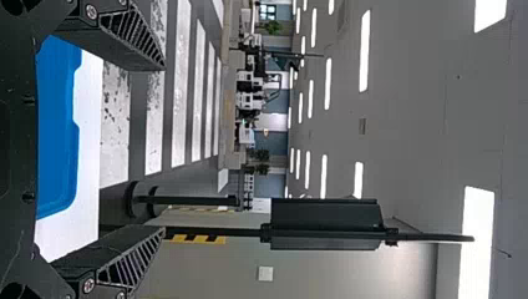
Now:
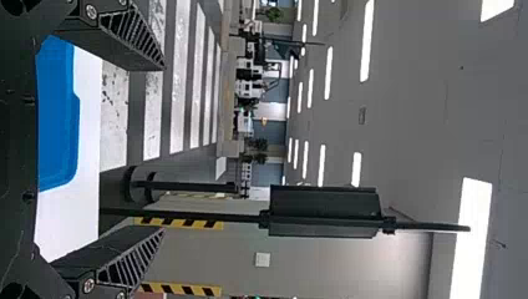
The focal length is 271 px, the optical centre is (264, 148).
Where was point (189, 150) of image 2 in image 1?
[191, 163]
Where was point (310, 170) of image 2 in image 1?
[313, 180]
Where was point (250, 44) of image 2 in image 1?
[250, 57]
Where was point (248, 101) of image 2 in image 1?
[249, 113]
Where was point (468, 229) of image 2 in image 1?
[472, 239]
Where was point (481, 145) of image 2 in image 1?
[481, 153]
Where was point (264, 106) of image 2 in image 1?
[265, 117]
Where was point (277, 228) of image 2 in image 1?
[279, 242]
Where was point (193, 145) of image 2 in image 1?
[195, 158]
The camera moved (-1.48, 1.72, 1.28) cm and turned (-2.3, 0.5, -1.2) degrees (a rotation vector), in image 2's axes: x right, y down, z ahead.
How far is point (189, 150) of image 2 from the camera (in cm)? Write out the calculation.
Same point in image 1: (191, 163)
Lens distortion: small
With the camera's turn undone = (191, 163) rotated by (2.3, -0.5, 1.2) degrees = (188, 151)
Parallax in x = 188 - 189 = -1 px, too small to triangulate
Estimated depth ≈ 415.8 cm
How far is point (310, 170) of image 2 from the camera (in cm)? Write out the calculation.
Same point in image 1: (313, 180)
Lens distortion: small
With the camera's turn undone = (313, 180) rotated by (2.3, -0.5, 1.2) degrees = (310, 170)
Parallax in x = 310 - 310 = 0 px, too small to triangulate
Estimated depth ≈ 774.9 cm
